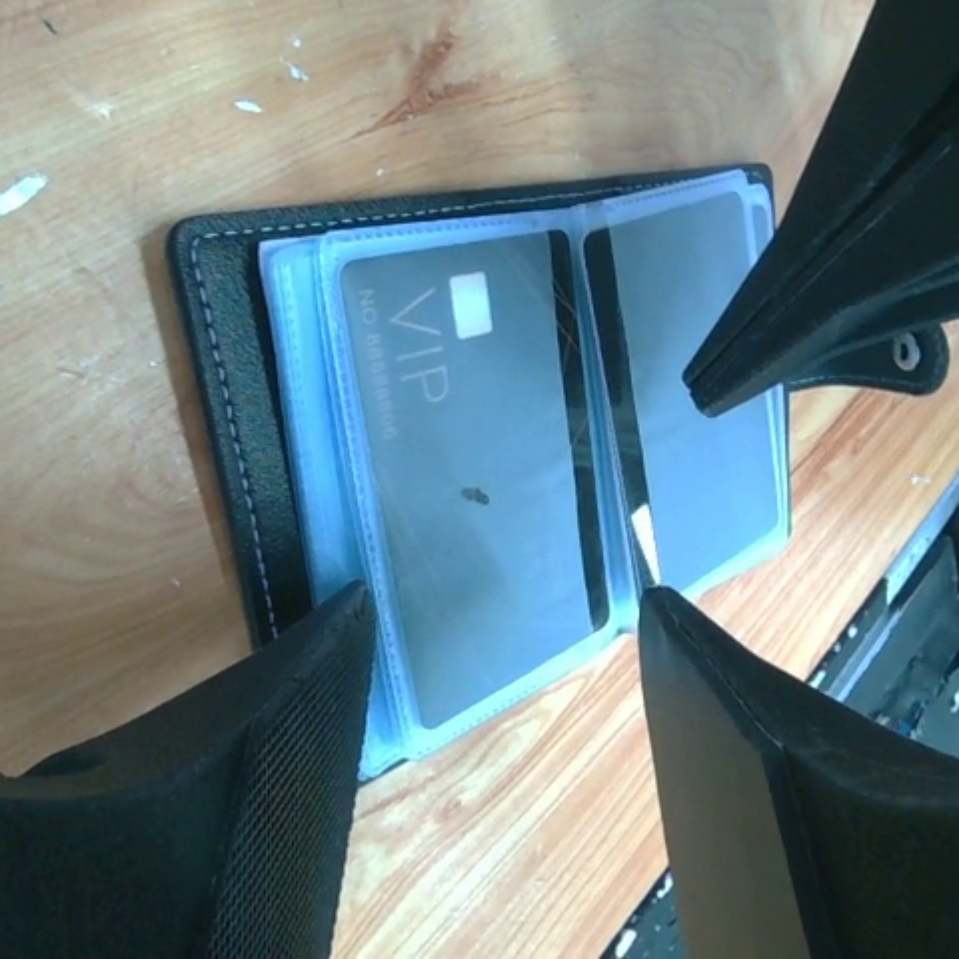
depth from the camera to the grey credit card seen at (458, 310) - 155 mm
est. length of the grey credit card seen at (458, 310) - 85 mm
